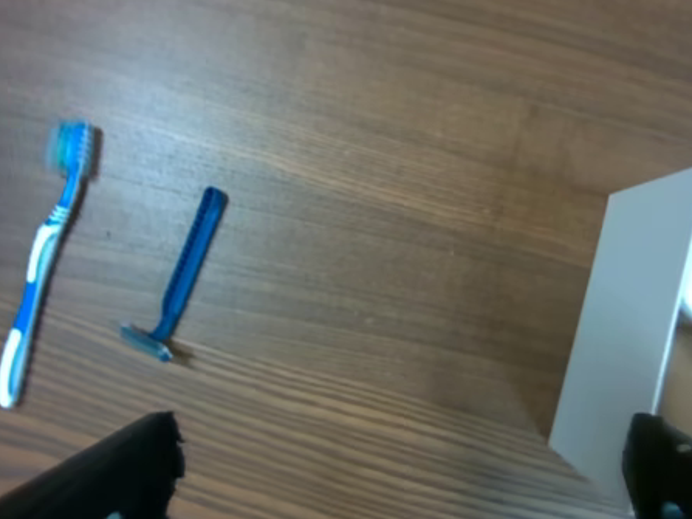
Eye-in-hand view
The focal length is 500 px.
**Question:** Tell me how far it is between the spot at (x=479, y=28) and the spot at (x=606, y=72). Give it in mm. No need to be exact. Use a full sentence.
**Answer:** The real-world distance between the spot at (x=479, y=28) and the spot at (x=606, y=72) is approximately 98 millimetres.

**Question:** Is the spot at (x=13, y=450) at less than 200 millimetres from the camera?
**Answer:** Nope

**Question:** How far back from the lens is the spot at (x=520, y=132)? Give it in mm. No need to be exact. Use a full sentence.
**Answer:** The camera is separated from the spot at (x=520, y=132) by 344 millimetres.

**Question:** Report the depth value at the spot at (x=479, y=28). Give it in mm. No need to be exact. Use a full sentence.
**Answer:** The spot at (x=479, y=28) is at a depth of 348 millimetres.

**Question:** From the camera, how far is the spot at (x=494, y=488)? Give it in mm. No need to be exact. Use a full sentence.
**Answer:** The scene depth at the spot at (x=494, y=488) is 335 millimetres.

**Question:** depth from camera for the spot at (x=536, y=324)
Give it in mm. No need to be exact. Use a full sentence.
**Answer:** The spot at (x=536, y=324) sits 339 millimetres from the camera.

